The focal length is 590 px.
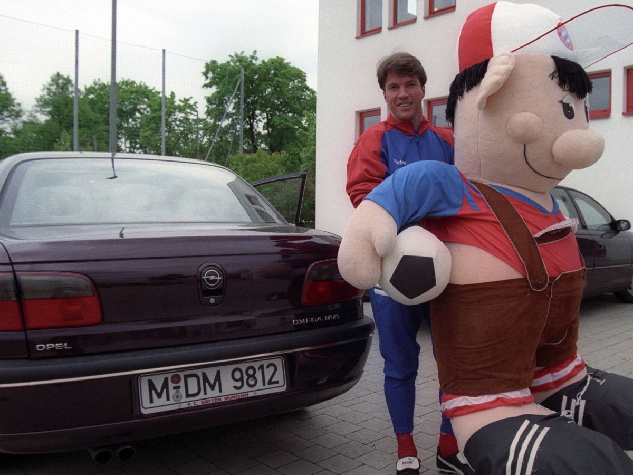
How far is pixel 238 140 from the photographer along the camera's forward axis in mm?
39336

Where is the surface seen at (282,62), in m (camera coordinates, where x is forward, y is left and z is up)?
(41.22, 2.35, 12.21)

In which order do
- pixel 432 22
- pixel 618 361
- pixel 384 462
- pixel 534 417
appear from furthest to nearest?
pixel 432 22
pixel 618 361
pixel 384 462
pixel 534 417

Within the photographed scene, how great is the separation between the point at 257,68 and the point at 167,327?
40090 mm

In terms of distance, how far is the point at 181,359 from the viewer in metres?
2.27

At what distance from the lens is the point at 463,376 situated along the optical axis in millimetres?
2010

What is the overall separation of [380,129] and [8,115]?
135 ft

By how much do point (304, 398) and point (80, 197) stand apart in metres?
1.46

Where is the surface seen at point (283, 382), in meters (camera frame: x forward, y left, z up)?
(2.51, 0.14, -0.62)

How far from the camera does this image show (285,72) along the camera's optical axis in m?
40.8

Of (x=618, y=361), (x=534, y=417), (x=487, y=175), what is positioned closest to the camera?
(x=534, y=417)

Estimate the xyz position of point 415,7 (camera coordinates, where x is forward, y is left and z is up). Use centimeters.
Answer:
(1194, -202, 469)

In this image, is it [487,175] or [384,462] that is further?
[384,462]

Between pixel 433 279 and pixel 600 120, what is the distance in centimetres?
816

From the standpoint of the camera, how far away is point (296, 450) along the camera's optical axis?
3075 mm

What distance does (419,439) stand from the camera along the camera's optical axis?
3.17 metres

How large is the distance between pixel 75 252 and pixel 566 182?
8.94 metres

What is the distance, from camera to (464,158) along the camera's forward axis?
7.60ft

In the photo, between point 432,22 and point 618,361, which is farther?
point 432,22

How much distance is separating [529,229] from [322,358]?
1.07 metres

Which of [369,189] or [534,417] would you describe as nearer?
[534,417]

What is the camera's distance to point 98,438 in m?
2.19

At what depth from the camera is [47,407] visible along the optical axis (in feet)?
6.90
